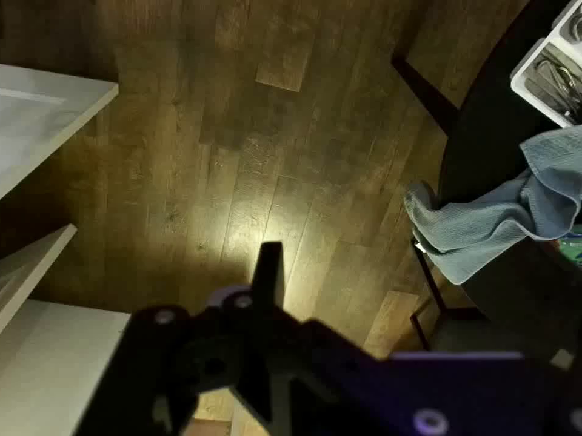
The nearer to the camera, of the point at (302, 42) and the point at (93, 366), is the point at (302, 42).
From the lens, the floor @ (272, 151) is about 1.48 m away.
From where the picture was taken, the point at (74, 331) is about 1.74 m away.
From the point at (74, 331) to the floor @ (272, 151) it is 1.03 m.
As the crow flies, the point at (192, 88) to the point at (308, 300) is 0.92 m.
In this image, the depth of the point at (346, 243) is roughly 1.67 m.
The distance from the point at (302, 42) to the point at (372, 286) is 0.97 m.
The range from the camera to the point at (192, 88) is 1.37 m.
